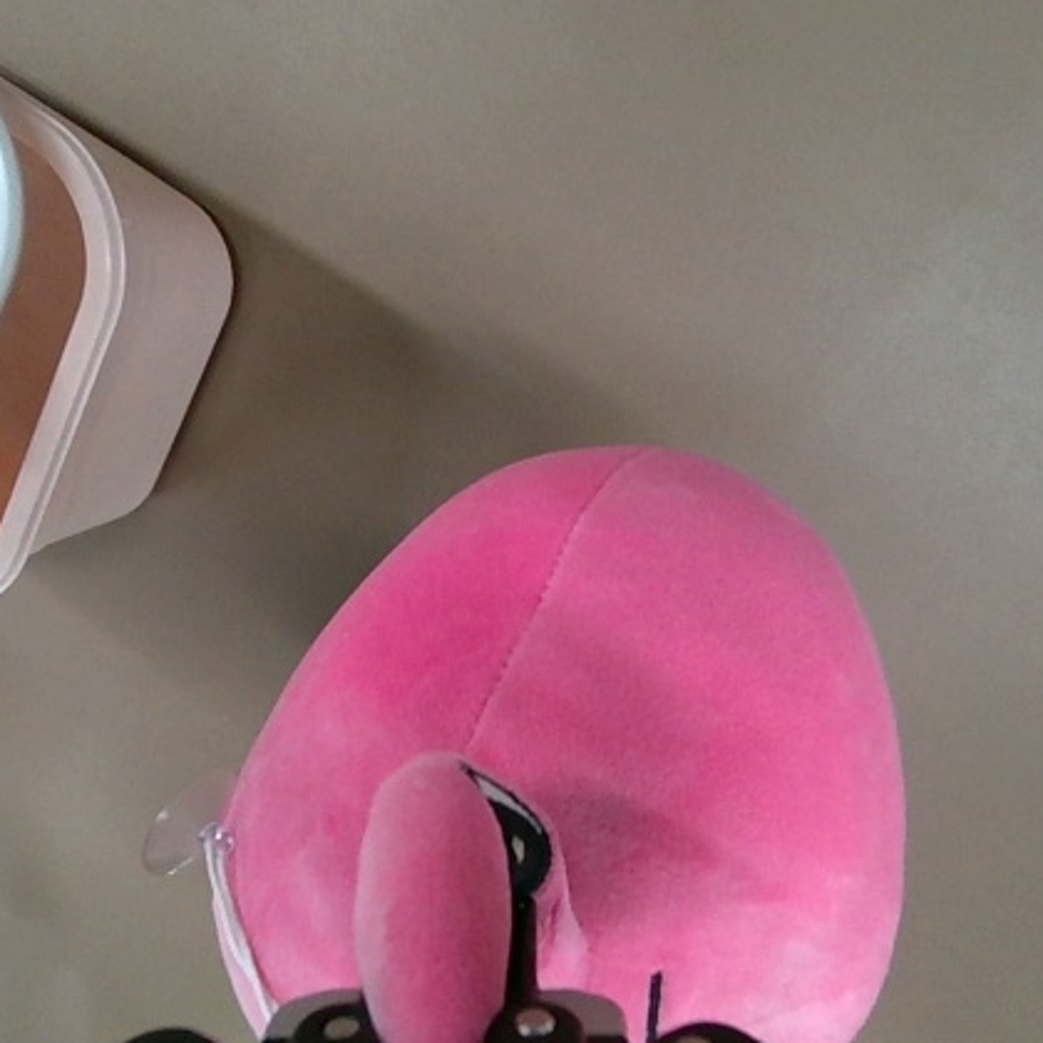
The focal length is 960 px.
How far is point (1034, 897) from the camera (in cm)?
49.1
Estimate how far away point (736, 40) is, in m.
0.436
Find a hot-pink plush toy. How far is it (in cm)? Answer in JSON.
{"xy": [614, 636], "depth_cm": 19.0}
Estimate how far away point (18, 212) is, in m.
0.347
